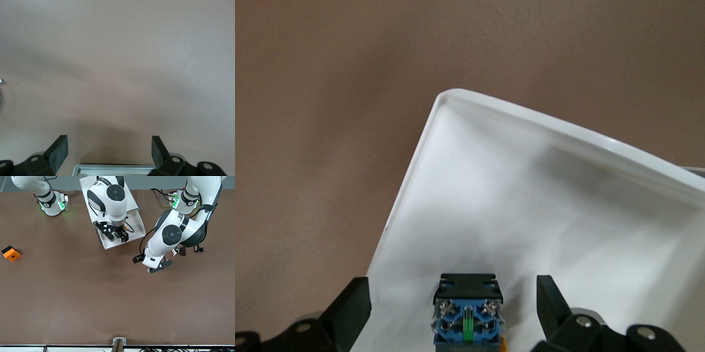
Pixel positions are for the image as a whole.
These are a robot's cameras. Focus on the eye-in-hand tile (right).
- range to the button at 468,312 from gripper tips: 0.028 metres.
